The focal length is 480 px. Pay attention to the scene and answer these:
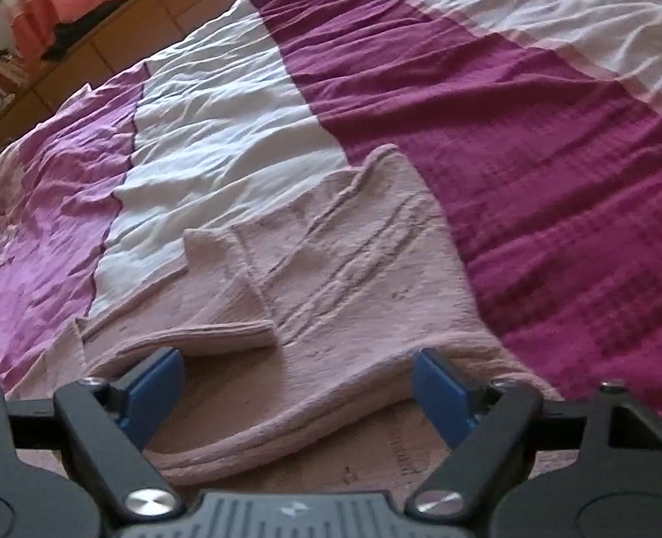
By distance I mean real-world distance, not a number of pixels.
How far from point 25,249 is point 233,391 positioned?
71.2cm

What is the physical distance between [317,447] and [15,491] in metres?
0.160

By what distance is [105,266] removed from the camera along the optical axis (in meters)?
0.473

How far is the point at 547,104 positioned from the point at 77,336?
0.416 m

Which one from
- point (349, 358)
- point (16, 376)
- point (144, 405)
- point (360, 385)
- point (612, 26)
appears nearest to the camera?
point (144, 405)

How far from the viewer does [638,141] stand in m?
0.217

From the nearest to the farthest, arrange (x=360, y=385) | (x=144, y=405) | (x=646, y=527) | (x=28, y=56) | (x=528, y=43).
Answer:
(x=646, y=527) → (x=144, y=405) → (x=360, y=385) → (x=528, y=43) → (x=28, y=56)

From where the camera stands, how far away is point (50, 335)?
46.5 centimetres

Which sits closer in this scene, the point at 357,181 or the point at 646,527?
the point at 646,527

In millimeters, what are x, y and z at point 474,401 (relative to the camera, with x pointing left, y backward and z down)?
(-31, -99, 28)

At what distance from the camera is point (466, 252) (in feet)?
0.811

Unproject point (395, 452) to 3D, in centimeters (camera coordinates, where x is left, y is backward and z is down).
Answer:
(-2.6, -18.1, 7.2)

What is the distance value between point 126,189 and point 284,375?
0.452 m

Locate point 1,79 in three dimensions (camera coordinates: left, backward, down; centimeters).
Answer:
(178.1, -206.7, -101.4)

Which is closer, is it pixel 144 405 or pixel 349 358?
pixel 144 405

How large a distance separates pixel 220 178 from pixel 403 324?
308 mm

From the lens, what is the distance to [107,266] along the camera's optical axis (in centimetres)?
47.1

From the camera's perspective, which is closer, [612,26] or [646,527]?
[646,527]

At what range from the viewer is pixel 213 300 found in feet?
0.991

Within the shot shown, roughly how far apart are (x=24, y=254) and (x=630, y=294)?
0.864 metres

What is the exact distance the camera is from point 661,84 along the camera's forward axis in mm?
229

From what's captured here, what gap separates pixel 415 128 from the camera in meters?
0.342

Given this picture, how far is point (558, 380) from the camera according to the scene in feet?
0.566
